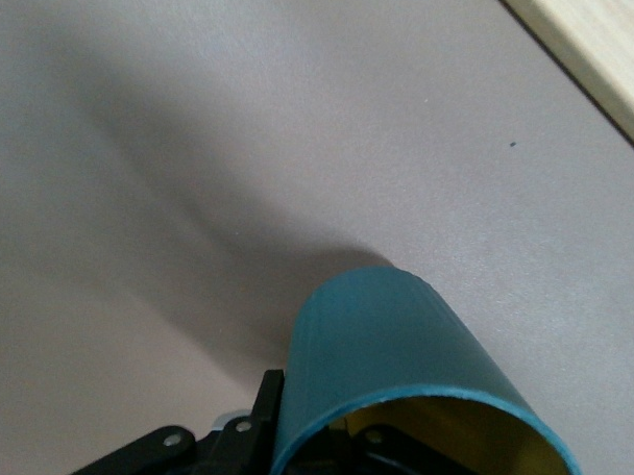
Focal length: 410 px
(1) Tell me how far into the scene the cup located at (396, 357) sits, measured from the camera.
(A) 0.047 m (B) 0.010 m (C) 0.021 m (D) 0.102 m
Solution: (D)
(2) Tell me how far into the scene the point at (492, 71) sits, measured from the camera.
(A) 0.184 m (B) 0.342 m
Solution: (A)
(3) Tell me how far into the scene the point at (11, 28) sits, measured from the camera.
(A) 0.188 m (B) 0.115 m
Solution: (A)
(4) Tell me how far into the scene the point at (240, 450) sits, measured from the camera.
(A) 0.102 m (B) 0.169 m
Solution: (A)
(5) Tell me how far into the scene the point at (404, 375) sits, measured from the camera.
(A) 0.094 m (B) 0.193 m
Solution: (A)
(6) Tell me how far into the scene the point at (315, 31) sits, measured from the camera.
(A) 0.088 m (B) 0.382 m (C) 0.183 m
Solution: (C)
